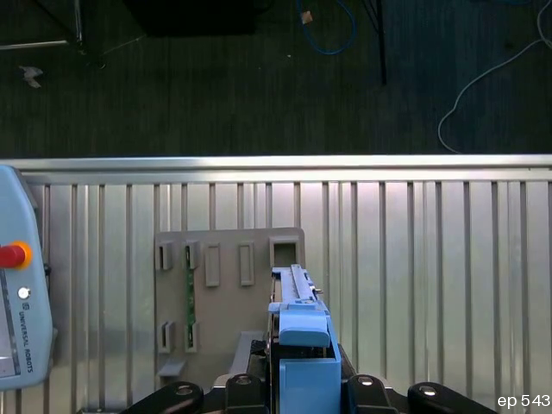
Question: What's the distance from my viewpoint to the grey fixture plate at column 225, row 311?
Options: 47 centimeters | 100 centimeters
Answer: 47 centimeters

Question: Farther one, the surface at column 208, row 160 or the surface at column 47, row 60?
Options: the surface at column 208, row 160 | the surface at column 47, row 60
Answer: the surface at column 47, row 60

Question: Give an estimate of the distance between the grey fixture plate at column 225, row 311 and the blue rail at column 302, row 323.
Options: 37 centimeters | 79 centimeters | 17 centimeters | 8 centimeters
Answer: 37 centimeters

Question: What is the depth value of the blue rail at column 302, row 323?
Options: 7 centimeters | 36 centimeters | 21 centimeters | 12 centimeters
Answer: 12 centimeters

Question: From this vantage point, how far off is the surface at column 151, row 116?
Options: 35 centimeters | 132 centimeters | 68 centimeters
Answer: 132 centimeters

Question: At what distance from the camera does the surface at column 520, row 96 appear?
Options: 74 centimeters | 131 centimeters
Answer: 131 centimeters

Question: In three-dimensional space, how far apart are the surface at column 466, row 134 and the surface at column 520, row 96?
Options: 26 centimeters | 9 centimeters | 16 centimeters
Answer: 26 centimeters

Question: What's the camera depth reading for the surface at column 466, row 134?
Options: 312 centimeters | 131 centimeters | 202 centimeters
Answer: 131 centimeters

